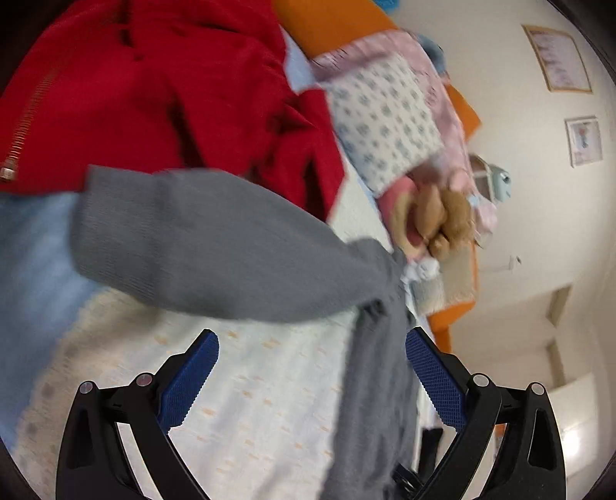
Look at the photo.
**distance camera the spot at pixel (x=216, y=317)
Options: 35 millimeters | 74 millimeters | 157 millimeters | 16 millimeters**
157 millimeters

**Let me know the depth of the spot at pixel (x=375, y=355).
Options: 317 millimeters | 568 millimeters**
317 millimeters

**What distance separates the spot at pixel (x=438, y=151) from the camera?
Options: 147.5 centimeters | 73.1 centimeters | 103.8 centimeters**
73.1 centimeters

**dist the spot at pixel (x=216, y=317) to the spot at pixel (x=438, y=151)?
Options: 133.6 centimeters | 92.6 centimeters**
92.6 centimeters

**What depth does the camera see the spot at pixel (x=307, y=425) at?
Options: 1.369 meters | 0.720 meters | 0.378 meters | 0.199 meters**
0.199 meters

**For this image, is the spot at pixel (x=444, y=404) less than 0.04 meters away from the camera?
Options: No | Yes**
No

